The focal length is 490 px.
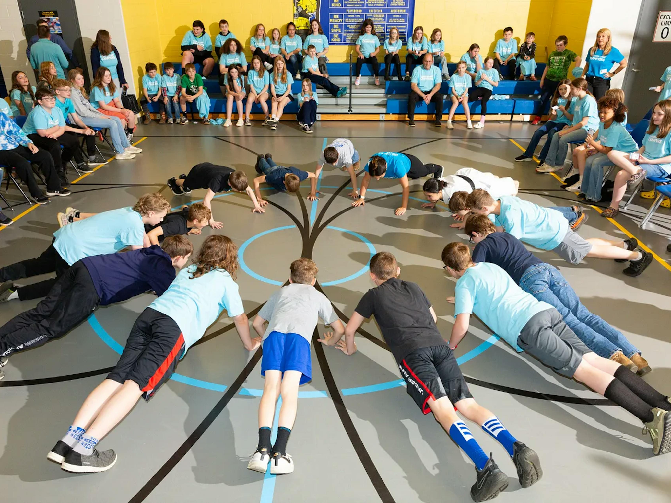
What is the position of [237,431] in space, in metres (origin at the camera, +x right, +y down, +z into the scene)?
(-0.65, 1.20, 3.25)

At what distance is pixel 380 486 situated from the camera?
291 cm

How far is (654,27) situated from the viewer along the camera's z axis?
984 centimetres

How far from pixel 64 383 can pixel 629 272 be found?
526cm

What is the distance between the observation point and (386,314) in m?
3.52

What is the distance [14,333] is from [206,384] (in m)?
1.50

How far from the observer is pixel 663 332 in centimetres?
425

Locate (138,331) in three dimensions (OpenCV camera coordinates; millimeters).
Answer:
(-1354, 551, 3344)

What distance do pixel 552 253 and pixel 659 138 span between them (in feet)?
7.25

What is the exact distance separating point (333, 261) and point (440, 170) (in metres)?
2.81

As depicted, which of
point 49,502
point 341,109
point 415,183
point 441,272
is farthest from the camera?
point 341,109

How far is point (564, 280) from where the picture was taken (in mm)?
4118

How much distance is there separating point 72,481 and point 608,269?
16.8ft

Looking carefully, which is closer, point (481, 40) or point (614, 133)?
point (614, 133)

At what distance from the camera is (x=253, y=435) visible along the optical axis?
3.23 meters

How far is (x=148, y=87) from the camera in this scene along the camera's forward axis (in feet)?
34.6

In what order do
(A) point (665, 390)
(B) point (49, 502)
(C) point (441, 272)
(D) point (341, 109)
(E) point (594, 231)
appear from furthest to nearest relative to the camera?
(D) point (341, 109), (E) point (594, 231), (C) point (441, 272), (A) point (665, 390), (B) point (49, 502)

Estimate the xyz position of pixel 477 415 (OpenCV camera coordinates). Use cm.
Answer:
(88, 101, 305)

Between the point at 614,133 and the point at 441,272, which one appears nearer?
the point at 441,272

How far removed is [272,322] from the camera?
3435 millimetres

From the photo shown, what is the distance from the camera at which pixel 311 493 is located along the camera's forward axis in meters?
2.86

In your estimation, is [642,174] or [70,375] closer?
[70,375]

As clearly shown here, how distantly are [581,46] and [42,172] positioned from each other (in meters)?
10.6
